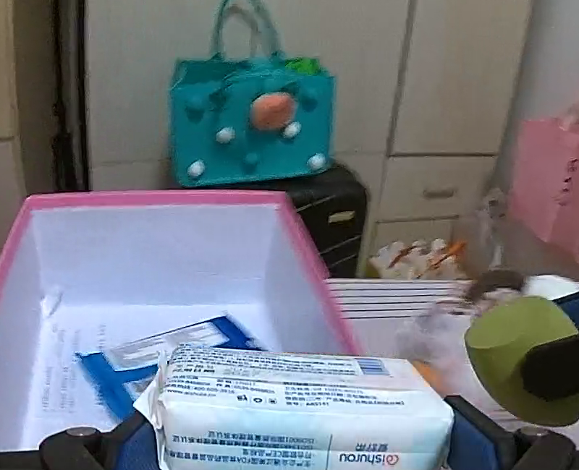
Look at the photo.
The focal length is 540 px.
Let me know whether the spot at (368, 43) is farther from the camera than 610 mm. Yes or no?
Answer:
Yes.
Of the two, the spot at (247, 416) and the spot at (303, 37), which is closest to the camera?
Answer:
The spot at (247, 416).
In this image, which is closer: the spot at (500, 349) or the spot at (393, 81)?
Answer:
The spot at (500, 349).
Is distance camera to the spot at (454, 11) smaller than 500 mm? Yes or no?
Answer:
No.
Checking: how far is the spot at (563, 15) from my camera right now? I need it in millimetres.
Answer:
1118 mm.
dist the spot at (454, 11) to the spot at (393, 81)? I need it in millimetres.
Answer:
229 mm.
